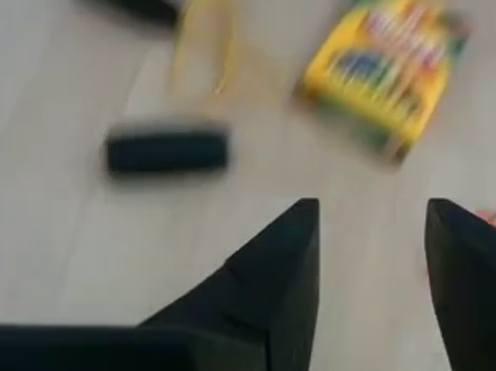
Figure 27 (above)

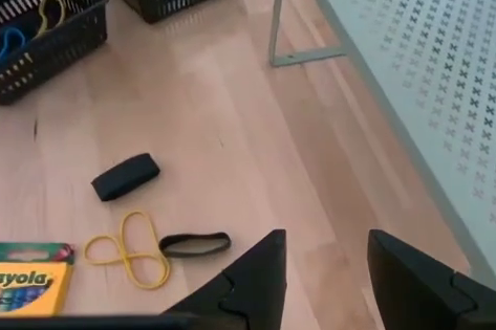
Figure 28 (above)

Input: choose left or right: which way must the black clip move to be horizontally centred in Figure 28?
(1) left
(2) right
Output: 2
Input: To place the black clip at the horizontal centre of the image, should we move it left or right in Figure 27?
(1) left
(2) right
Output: 2
